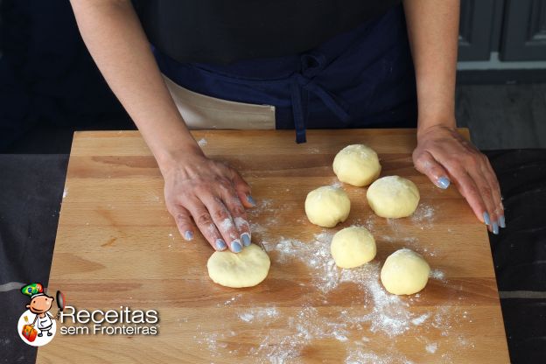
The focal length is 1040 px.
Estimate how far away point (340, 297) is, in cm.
147.9
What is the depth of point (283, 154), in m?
1.692
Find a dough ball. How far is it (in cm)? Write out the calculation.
Position in the image: (239, 267)
Opposite edges: (208, 270), (269, 263)
Size in the image = sqrt((269 - 208)**2 + (270 - 263)**2) = 61 px
Physical size ~ 8.9 cm
Distance = focal length * physical size / size in the image = 1040 * 8.9 / 61 = 151.7 cm
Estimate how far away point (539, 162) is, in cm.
186.7
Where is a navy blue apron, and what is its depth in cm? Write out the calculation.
Position in the image: (319, 79)
Opposite edges: (167, 76), (414, 76)
Size in the image = 414 - 167 = 247 px
Physical size ~ 41.3 cm
Distance = focal length * physical size / size in the image = 1040 * 41.3 / 247 = 173.9 cm
